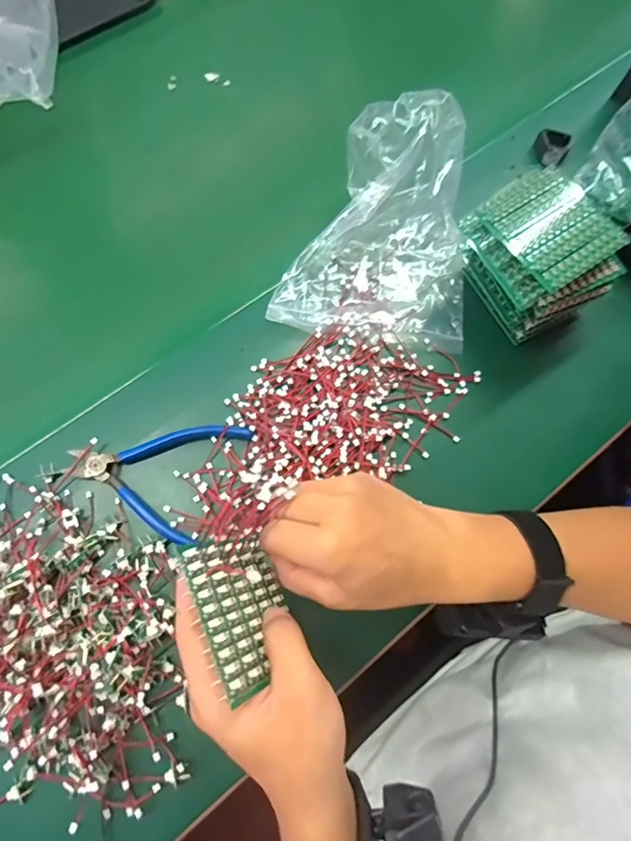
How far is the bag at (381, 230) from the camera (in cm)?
43.0
